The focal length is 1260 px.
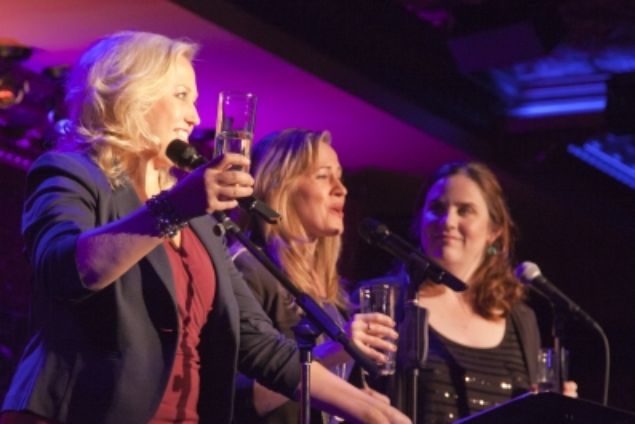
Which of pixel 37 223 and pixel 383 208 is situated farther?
pixel 383 208

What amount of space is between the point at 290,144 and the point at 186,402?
1.39 meters

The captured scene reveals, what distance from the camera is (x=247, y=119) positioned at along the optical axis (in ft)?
7.83

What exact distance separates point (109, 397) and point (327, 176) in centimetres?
155

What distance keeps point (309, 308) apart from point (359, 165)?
5974 millimetres

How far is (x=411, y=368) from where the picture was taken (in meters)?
3.31

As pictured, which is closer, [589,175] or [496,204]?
[496,204]

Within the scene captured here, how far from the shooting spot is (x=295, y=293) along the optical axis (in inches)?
102

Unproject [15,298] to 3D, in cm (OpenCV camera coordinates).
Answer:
(-176, 50, 726)

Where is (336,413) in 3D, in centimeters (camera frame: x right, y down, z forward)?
(4, 44, 276)

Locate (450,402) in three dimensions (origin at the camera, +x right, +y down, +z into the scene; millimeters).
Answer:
(386, 554, 3653)

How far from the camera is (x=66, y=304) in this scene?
2.18 meters

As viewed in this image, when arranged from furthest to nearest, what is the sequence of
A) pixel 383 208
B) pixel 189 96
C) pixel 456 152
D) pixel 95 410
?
pixel 383 208, pixel 456 152, pixel 189 96, pixel 95 410

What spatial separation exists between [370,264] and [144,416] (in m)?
8.39

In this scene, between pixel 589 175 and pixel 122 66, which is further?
pixel 589 175

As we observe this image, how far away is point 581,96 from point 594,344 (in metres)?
3.66

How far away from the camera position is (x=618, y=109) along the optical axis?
742cm

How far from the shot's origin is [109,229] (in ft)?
6.86

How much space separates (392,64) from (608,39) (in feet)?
4.72

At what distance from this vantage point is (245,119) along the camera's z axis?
7.81ft

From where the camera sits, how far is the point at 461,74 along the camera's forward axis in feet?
25.6

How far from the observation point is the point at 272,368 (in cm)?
270

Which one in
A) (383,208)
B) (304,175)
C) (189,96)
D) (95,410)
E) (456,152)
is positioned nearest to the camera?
(95,410)
